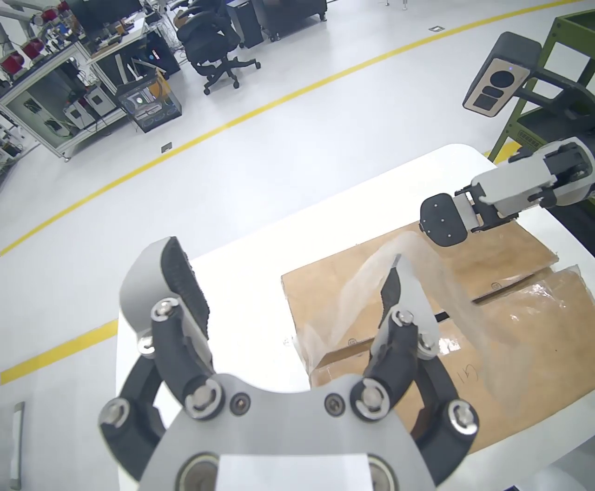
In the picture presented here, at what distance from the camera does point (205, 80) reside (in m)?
2.59

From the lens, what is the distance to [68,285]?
1549 mm

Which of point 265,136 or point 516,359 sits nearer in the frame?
point 516,359

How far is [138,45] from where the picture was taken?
2.13 meters

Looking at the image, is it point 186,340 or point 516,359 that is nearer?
point 186,340

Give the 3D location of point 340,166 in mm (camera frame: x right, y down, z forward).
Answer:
(331, -527, 1434)

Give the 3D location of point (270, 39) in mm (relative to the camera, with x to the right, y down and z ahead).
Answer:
(-247, -2655, 2686)

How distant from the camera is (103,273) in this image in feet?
4.95

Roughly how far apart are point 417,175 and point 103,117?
3.34 meters

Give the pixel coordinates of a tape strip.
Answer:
(362, 279)

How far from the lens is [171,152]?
2002mm

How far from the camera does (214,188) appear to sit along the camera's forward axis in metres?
1.63

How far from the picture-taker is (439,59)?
1.75 meters

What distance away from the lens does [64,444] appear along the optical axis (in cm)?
102.2

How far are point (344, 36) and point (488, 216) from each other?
3.14 meters

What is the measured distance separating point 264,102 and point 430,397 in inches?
95.61

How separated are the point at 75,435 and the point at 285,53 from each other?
3.66 meters

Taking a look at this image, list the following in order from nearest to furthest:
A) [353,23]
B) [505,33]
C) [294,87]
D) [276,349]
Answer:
[505,33]
[276,349]
[294,87]
[353,23]
